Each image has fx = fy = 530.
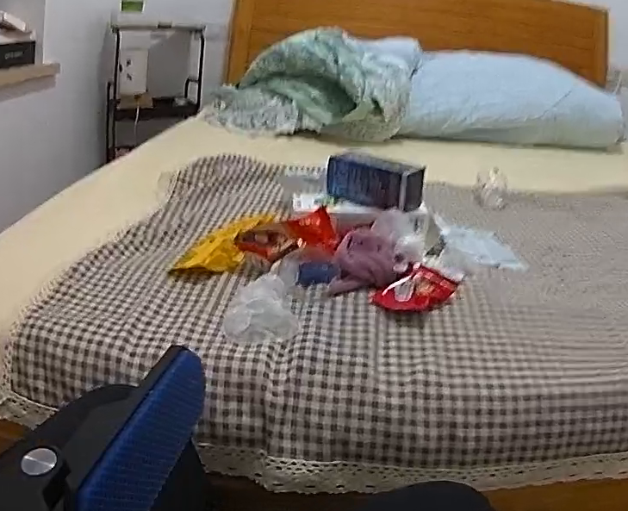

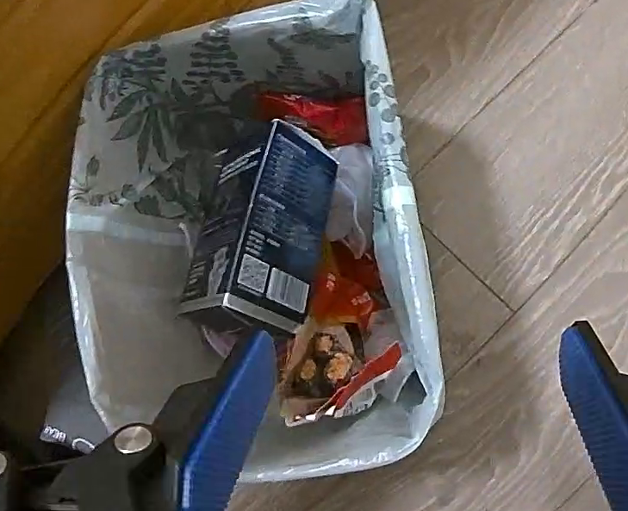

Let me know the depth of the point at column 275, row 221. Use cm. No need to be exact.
roughly 33 cm
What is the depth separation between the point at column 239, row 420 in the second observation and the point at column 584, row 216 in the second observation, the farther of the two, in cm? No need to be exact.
roughly 30 cm
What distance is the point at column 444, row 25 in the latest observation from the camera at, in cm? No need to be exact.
roughly 46 cm
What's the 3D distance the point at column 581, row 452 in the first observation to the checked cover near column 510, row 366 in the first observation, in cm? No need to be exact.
roughly 12 cm
